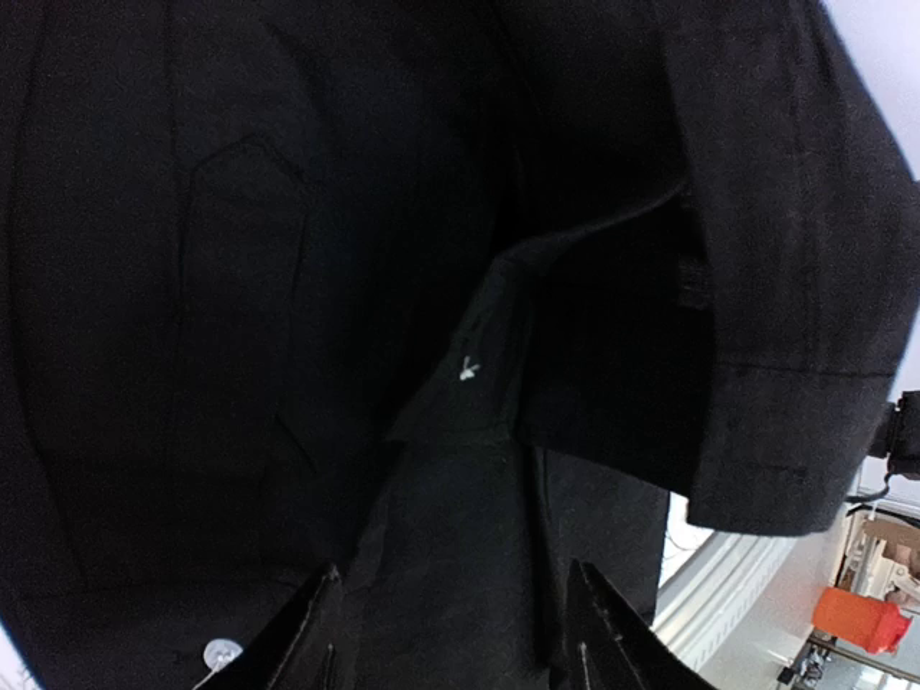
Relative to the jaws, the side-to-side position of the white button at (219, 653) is 0.062 metres to the left.
